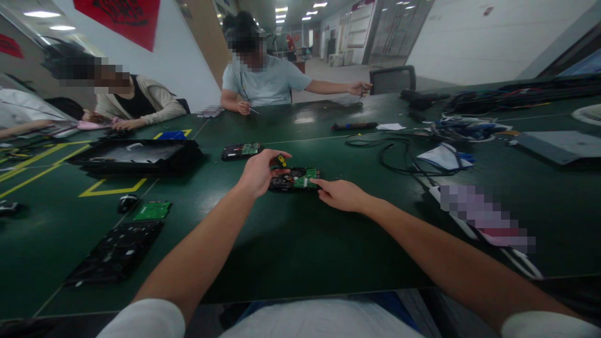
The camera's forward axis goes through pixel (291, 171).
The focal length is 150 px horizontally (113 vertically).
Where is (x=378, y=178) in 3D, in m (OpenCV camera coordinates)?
(0.245, 0.028, 0.419)

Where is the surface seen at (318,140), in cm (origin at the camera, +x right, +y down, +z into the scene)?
(11.4, -16.7, 61.2)

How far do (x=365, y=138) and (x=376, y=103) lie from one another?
0.562 metres

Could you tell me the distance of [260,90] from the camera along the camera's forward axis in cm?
104.8

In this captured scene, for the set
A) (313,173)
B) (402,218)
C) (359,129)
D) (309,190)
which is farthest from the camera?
(359,129)

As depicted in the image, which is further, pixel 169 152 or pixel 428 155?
pixel 169 152

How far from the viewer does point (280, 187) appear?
16.21 inches

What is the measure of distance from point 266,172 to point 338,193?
167 millimetres

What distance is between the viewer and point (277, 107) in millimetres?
1145

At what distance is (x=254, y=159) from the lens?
0.263 meters

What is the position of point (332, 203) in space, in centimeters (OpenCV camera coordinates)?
(9.1, 9.4, 32.9)

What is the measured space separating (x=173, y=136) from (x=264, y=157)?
66.1 centimetres

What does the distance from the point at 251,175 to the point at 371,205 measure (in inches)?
9.63

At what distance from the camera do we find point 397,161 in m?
0.472

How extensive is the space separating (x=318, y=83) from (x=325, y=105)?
0.691ft

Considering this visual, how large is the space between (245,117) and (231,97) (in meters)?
0.303

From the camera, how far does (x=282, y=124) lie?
818mm

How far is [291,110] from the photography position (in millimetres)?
1028

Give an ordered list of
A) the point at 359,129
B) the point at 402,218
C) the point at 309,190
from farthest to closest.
the point at 359,129, the point at 309,190, the point at 402,218

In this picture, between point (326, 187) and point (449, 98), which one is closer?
point (326, 187)

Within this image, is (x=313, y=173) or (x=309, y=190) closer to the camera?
(x=309, y=190)

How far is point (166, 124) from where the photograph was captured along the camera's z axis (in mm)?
1010

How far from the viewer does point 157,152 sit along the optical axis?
0.531m
